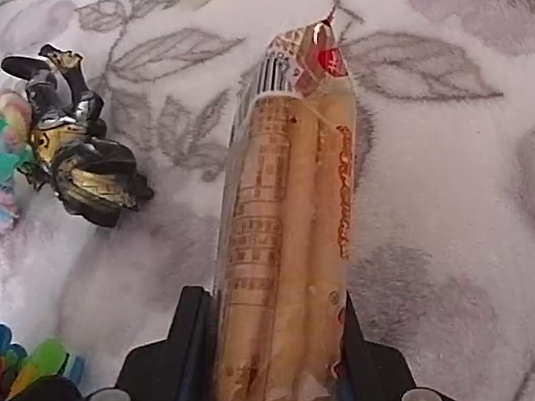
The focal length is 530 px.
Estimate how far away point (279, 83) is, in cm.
11.0
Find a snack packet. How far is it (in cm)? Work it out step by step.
Pixel: (289, 180)
Endpoints: (218, 250), (347, 260)
Span in pixels = √((347 - 218)² + (260 - 250)²) = 129 px
True span ≈ 2.4 cm
Depth = focal length × true span / span in pixels = 530 × 2.4 / 129 = 9.9 cm
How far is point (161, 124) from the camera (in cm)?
19.6
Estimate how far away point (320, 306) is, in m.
0.09
